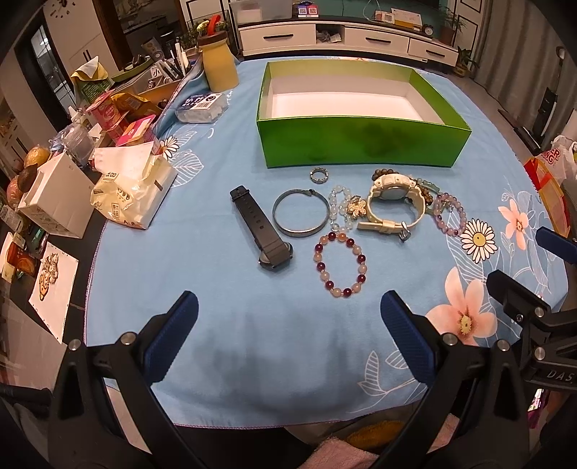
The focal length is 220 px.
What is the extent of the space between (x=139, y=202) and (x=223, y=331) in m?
0.18

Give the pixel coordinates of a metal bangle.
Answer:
[301,213]

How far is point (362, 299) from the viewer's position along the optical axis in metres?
0.19

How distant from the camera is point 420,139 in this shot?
21.9cm

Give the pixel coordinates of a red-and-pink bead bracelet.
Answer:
(341, 264)

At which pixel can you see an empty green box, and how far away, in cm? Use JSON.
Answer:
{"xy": [364, 143], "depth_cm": 23.3}

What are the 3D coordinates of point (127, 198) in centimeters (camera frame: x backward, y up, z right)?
(-21.7, 3.7, -19.7)

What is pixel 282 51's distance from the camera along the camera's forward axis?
138.2 cm

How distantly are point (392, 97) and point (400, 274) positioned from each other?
1.149 ft

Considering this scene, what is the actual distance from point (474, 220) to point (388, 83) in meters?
0.29

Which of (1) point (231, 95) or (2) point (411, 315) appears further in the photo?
(1) point (231, 95)

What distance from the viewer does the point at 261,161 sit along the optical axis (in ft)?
0.92

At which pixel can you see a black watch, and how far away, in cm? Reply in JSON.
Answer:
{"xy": [260, 227], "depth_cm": 19.9}

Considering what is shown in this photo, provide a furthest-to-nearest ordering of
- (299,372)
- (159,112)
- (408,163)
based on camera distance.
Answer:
(159,112), (408,163), (299,372)

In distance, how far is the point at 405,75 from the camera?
0.30 metres

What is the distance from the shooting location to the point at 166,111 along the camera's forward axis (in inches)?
12.72

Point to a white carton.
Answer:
[54, 202]

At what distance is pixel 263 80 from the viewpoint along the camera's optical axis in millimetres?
261

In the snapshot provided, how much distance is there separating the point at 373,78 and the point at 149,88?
1.597ft

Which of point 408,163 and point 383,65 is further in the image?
point 383,65

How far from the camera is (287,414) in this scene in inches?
5.60

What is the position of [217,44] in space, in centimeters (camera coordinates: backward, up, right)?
(-30.9, 36.6, -14.1)

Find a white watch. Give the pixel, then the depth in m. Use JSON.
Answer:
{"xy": [395, 206], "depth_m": 0.233}
